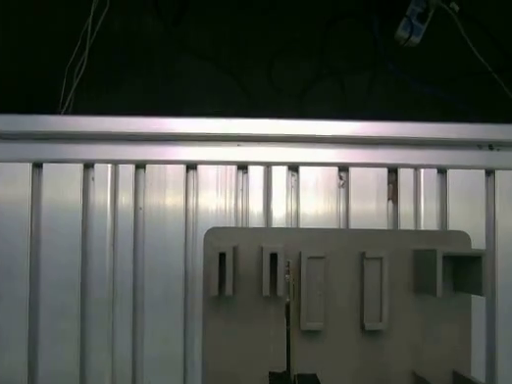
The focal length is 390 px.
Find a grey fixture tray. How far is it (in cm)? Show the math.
Pixel: (383, 303)
Opposite edges: (203, 328), (470, 333)
Size in the image = √((470 - 203)² + (333 - 328)²) = 267 px
Real size ≈ 20.6 cm
Distance from the camera = focal length × real size / size in the image = 390 × 20.6 / 267 = 30.1 cm
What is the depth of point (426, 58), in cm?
115.6
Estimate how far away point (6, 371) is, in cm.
29.5
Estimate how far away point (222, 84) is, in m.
1.139
